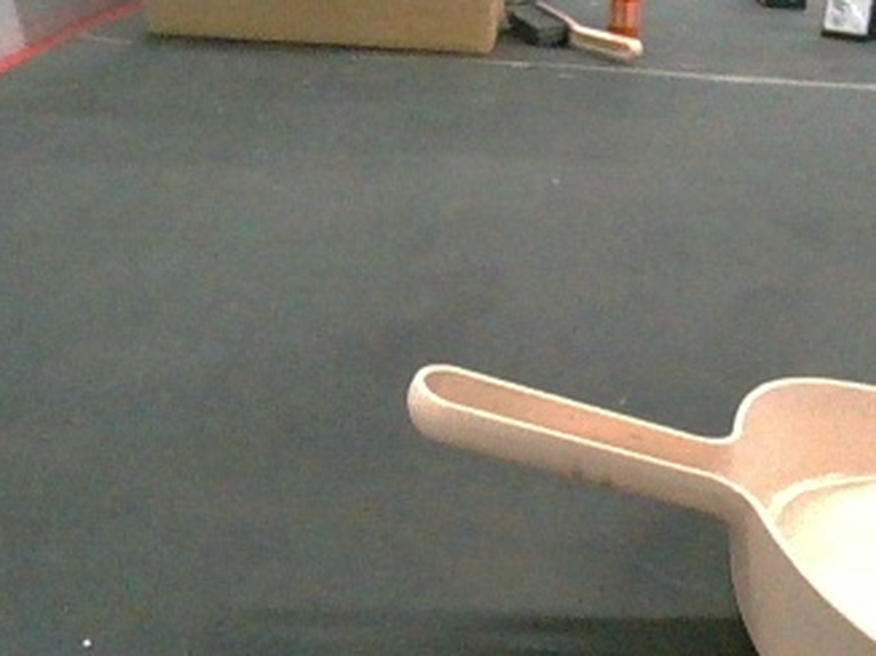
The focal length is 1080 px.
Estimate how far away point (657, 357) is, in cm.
66.1
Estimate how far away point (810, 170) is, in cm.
103.6
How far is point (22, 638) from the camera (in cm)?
40.9
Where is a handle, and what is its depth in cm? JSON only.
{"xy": [483, 413], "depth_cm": 37.5}
